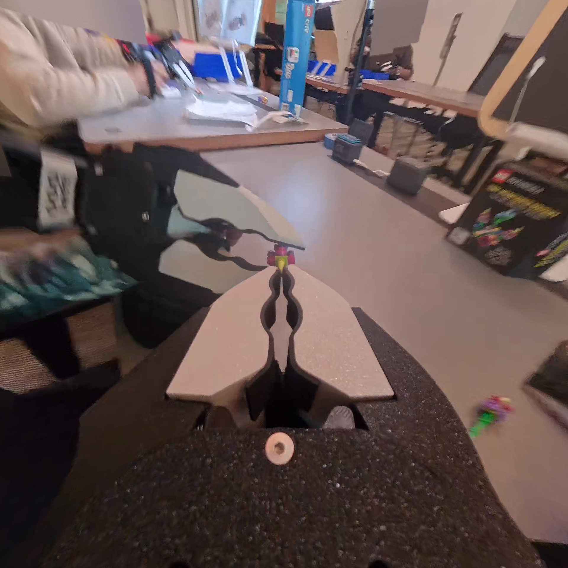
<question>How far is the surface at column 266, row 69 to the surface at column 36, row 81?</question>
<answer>4.329 metres</answer>
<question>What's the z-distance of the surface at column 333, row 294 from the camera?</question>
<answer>0.104 metres</answer>
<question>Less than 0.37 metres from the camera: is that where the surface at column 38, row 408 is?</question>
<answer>Yes</answer>
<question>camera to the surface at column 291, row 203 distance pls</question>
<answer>0.474 metres</answer>
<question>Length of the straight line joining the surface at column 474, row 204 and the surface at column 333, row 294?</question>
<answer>0.422 metres</answer>
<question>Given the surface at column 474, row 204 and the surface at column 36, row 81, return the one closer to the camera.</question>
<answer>The surface at column 474, row 204</answer>
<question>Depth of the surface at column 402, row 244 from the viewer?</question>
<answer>0.414 metres</answer>
